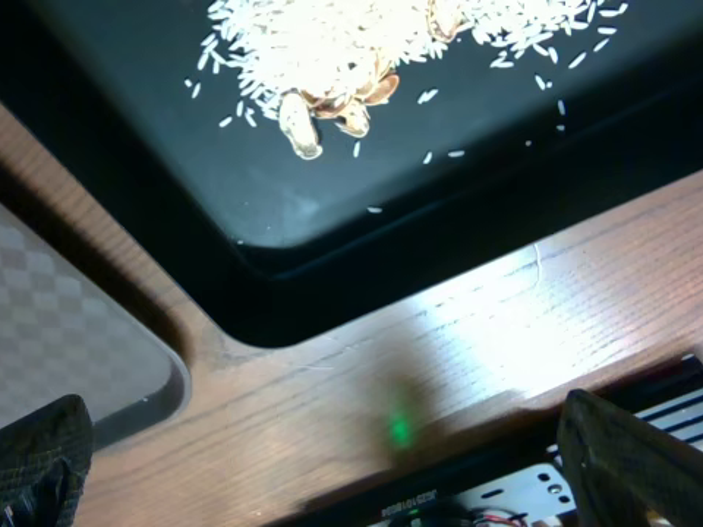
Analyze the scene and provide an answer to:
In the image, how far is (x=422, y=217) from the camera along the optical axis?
0.714 ft

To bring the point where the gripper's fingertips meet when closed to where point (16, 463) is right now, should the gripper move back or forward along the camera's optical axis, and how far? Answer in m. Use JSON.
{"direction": "back", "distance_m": 0.023}

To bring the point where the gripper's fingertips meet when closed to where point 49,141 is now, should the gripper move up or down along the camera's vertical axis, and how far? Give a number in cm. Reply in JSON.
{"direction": "up", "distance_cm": 7.5}

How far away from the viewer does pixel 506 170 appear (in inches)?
8.23

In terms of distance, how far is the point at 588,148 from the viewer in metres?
0.199

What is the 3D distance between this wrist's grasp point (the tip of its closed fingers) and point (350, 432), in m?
0.241

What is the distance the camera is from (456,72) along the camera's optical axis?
18.4 centimetres

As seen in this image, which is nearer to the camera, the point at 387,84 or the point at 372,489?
the point at 387,84

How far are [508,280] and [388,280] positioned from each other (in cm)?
7.9

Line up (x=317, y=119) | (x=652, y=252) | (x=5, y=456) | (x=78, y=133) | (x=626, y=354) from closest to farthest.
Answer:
(x=5, y=456)
(x=78, y=133)
(x=317, y=119)
(x=652, y=252)
(x=626, y=354)

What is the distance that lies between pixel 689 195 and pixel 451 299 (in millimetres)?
115

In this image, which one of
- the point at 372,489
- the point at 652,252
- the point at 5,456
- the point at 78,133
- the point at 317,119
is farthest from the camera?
the point at 372,489

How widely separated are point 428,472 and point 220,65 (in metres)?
0.303

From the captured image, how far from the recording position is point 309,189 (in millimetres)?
210

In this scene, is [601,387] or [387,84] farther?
[601,387]

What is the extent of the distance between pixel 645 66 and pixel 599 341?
15.4 cm

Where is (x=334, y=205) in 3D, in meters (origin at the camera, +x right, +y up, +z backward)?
(-0.008, 0.026, -0.215)

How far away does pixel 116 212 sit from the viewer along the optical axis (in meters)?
0.168

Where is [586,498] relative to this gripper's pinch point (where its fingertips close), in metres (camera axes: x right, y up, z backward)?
(0.048, -0.006, 0.009)

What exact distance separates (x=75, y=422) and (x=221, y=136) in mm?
133

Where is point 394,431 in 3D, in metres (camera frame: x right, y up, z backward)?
(0.029, -0.113, -0.323)

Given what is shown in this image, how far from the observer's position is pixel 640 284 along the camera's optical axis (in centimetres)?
25.6

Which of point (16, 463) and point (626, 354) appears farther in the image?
point (626, 354)

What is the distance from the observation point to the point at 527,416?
1.053 feet

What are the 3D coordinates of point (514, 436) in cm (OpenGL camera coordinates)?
(11.0, -11.8, -33.1)

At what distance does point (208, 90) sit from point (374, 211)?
0.287 feet

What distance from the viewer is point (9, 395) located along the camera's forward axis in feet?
0.917
